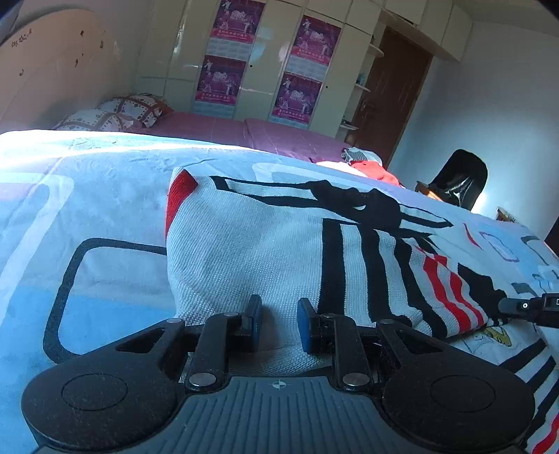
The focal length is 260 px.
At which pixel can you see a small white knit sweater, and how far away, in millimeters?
(280, 244), 202 millimeters

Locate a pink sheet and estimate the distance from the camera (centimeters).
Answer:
(245, 129), 155.2 centimeters

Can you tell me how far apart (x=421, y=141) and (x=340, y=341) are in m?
3.613

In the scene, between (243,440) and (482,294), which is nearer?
(243,440)

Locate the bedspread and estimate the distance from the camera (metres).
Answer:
[87, 182], 0.202 metres

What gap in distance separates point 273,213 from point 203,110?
231.0 cm

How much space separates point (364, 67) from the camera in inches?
94.60

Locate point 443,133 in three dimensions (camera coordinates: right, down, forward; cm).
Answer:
(198.8, -133.2, 253.0)

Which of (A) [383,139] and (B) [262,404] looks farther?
(A) [383,139]

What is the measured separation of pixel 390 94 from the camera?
8.985 feet

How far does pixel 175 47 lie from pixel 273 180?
89.21 inches

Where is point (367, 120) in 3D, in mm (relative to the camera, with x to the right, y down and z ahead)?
(1113, -1554, 2952)

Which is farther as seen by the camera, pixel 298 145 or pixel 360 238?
pixel 298 145

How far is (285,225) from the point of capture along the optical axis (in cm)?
22.9

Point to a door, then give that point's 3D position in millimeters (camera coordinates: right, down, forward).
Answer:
(395, 94), at (1488, -1907, 2747)

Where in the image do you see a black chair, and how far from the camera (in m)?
(458, 182), 2.232 m

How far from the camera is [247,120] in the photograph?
5.656ft

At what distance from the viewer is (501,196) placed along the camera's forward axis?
6.024 feet

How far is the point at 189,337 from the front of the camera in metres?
0.086

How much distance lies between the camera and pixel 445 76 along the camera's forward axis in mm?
2323

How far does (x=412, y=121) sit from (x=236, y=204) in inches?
146.60

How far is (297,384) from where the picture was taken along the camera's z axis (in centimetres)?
6.1
